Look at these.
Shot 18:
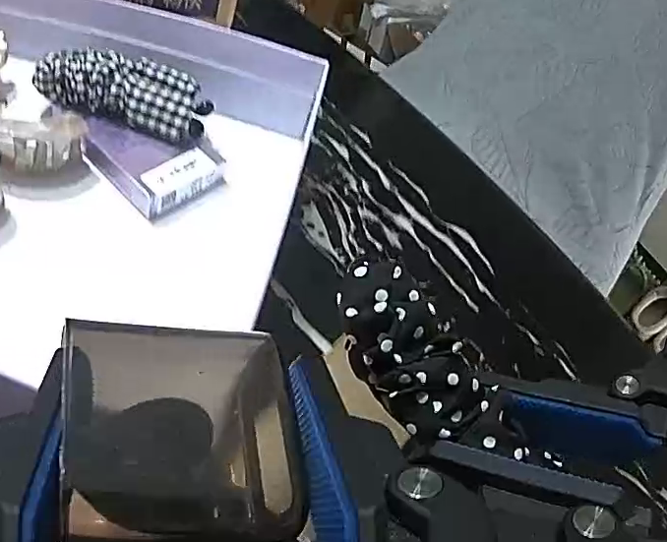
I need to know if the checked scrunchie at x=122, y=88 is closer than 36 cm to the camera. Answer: Yep
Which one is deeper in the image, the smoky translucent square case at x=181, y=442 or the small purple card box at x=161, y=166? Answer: Looks like the small purple card box.
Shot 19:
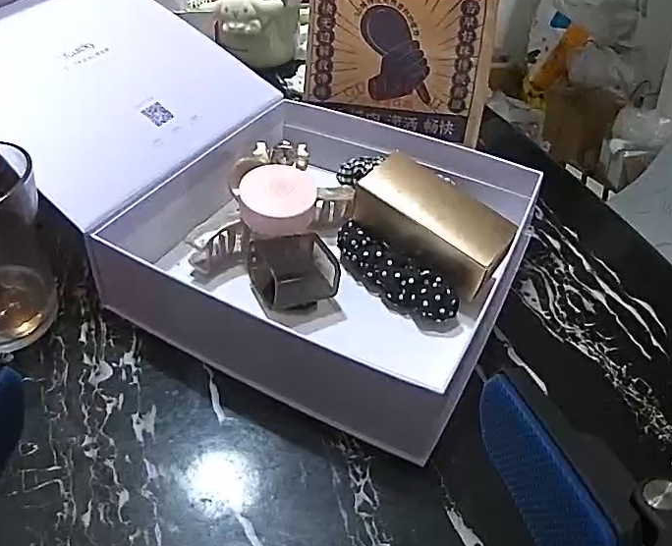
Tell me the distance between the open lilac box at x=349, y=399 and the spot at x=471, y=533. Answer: Roughly 9 cm.
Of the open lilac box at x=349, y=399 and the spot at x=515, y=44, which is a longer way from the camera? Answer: I think the spot at x=515, y=44.
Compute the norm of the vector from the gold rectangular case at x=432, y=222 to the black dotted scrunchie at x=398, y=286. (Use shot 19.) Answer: I get 4 cm.
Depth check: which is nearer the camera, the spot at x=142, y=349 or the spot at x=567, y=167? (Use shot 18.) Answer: The spot at x=142, y=349 is closer to the camera.
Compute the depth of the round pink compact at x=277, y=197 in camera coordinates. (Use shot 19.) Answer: Maybe 37 cm.
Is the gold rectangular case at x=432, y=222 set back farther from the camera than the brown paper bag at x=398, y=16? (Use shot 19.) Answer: Nope
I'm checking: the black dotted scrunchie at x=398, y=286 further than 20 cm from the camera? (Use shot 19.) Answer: Yep
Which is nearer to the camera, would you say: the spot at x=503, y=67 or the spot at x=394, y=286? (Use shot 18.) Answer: The nearer one is the spot at x=394, y=286.
